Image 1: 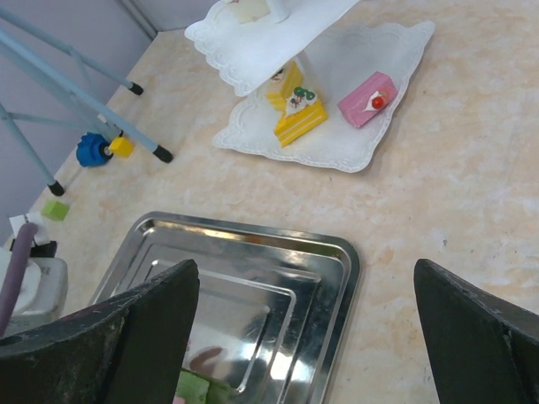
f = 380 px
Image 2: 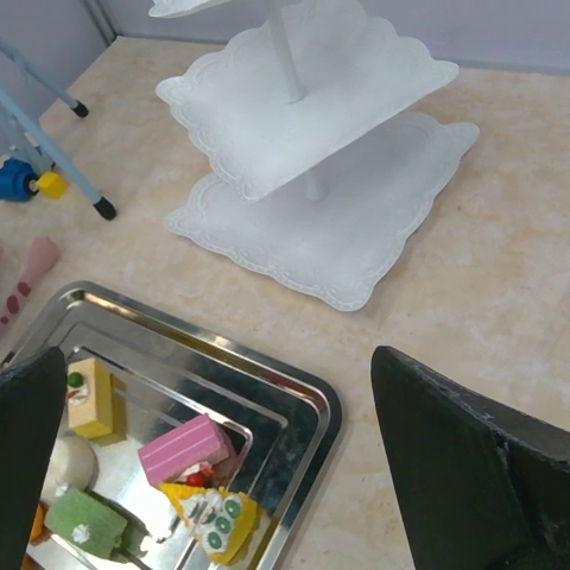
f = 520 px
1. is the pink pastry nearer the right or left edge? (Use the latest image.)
left
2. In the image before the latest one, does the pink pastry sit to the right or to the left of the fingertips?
right
